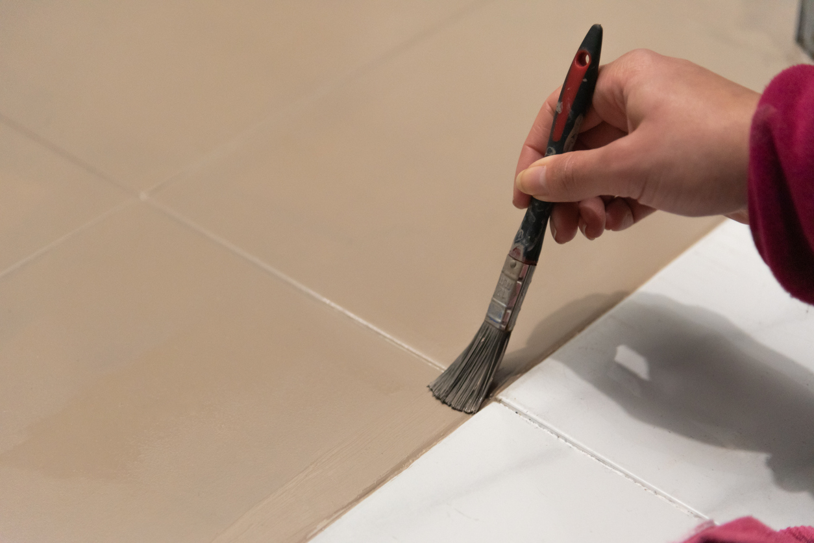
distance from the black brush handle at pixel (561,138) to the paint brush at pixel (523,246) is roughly 6.0 centimeters
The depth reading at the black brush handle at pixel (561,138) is 59.7 centimeters.
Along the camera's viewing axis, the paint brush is 60.8 centimeters out.
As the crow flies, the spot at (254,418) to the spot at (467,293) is 15.6 centimeters.
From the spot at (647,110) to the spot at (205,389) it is 27.9 centimeters.
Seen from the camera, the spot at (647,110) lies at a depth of 56.7 centimeters.
